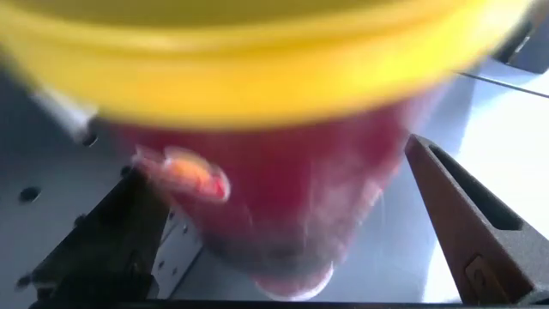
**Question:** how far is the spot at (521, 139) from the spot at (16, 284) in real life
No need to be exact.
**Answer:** Around 37 cm

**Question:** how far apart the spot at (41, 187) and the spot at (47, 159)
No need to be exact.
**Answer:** Around 1 cm

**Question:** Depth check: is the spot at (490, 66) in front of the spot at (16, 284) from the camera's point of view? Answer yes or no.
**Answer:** No

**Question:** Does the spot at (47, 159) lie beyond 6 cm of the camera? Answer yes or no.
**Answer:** Yes

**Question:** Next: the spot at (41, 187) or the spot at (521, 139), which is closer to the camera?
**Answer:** The spot at (41, 187)

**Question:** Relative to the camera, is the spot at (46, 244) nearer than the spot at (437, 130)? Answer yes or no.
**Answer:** Yes

